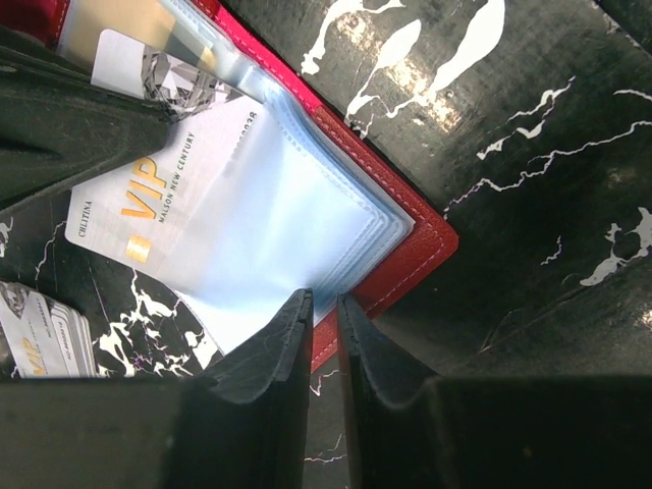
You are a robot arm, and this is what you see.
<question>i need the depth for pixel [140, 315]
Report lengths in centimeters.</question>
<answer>The depth is 21.3 centimeters.</answer>
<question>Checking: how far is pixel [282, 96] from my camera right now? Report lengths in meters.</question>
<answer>About 0.134 meters.</answer>
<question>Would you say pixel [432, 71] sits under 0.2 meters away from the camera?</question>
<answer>yes</answer>
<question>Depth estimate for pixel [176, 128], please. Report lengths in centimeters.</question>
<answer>Looks like 14.8 centimeters.</answer>
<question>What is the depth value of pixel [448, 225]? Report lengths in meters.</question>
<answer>0.128 meters, roughly.</answer>
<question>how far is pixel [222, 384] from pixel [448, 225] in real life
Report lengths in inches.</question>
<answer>About 3.2 inches apart.</answer>
